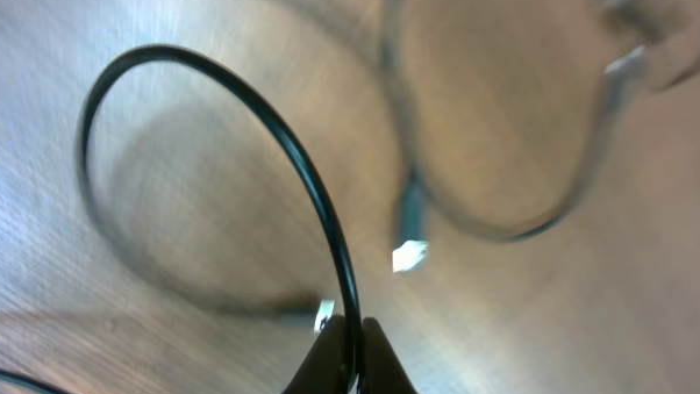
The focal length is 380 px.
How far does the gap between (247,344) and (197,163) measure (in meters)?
0.090

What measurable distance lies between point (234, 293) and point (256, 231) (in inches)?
1.22

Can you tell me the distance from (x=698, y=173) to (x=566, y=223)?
0.424 feet

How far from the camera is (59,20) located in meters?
0.137

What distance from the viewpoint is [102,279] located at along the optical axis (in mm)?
156

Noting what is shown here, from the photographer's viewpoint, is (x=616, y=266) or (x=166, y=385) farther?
(x=616, y=266)

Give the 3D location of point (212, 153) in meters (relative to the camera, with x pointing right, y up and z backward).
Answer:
(-0.059, 0.018, -0.162)

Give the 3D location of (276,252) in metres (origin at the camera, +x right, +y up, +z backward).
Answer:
(-0.035, -0.026, -0.179)

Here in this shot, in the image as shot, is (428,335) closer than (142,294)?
No

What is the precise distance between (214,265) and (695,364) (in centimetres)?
41.0

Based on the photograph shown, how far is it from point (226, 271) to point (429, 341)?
0.406ft

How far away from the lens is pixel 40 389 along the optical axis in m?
0.156

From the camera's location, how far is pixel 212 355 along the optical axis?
178 millimetres

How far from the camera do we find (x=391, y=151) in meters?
0.189

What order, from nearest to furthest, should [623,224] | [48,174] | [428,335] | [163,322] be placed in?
[48,174] < [163,322] < [428,335] < [623,224]

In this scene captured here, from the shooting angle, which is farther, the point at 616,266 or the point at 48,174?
the point at 616,266

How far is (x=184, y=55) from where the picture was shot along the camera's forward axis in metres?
0.152

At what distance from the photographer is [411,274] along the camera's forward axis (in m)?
0.206

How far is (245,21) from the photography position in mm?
157

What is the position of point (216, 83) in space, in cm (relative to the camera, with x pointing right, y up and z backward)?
(-5.5, 4.7, -15.7)

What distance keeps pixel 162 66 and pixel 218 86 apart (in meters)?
0.022

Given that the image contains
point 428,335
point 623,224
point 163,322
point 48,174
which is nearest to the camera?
point 48,174

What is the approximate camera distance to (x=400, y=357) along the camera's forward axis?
0.213 m
